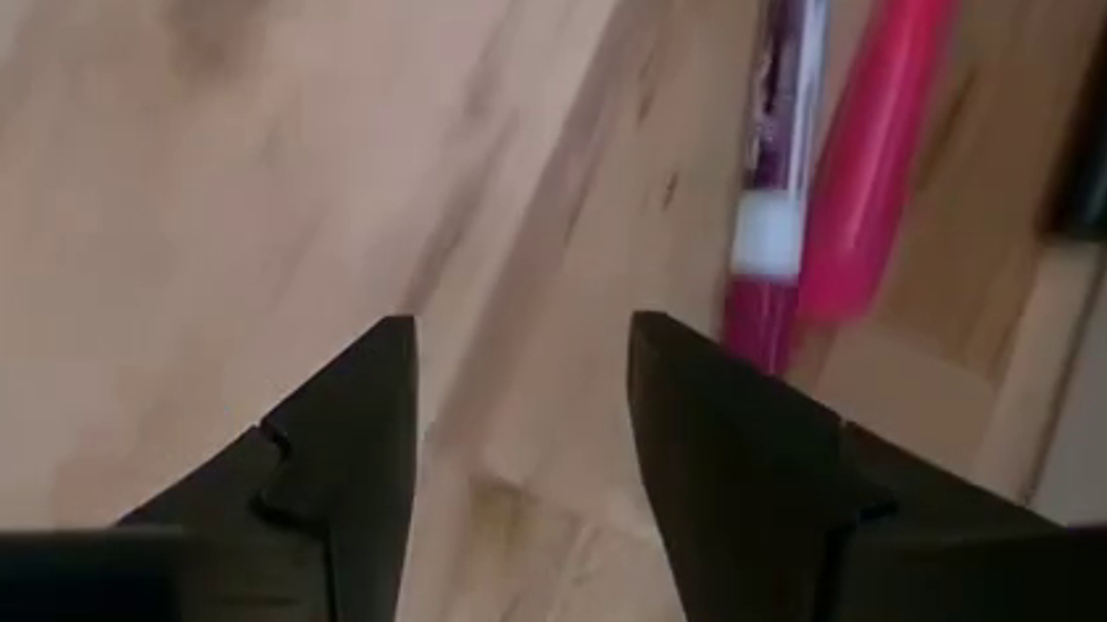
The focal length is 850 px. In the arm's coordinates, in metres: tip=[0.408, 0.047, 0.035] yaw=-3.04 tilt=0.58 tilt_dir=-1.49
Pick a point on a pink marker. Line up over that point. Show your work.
Pink marker: at (765, 256)
Going straight down, the gripper lands at: (510, 358)
Offset right in the picture ≈ 0.041 m
Offset up in the picture ≈ 0.016 m
Picture right, in the arm's axes = (cos(yaw), sin(yaw)) = (cos(-3.04), sin(-3.04)) = (-0.995, -0.101)
Picture up, in the arm's axes = (-sin(yaw), cos(yaw)) = (0.101, -0.995)
Move = offset right · picture right + offset up · picture up = 0.041 · (-0.995, -0.101) + 0.016 · (0.101, -0.995) = (-0.039, -0.020) m
Target = tip + move = (0.408, 0.047) + (-0.039, -0.020) = (0.369, 0.027) m
Length of the move = √((-0.039)² + (-0.020)²) = 0.044 m
Lined up to begin with (within 0.02 m)? 0.044 ≥ 0.02, so no
